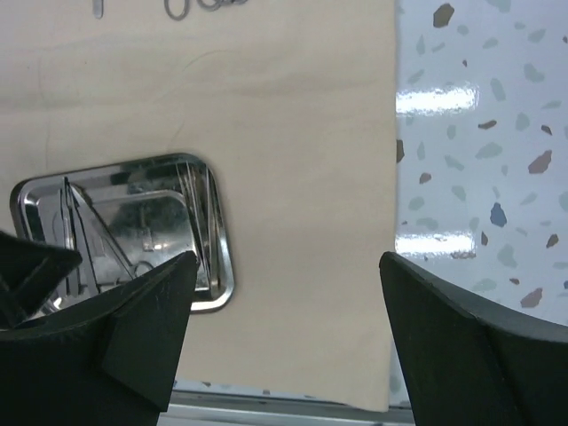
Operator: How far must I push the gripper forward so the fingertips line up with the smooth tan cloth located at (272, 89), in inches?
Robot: 8.2 in
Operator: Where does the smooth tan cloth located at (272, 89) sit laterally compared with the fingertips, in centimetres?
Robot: left by 1.5 cm
